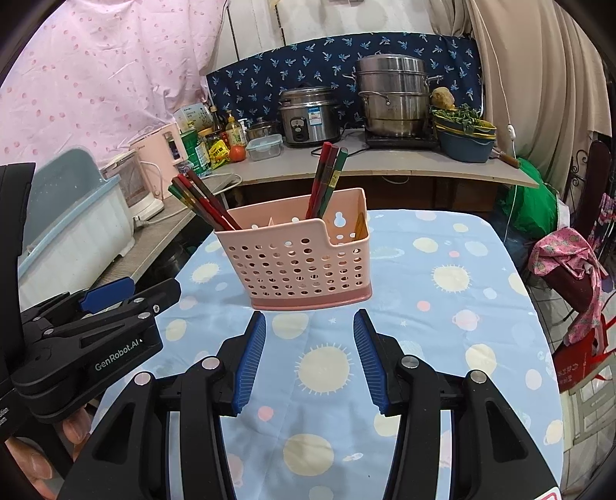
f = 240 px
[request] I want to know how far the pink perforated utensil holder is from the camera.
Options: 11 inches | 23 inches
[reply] 11 inches
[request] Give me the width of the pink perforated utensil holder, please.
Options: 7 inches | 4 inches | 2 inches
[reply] 7 inches
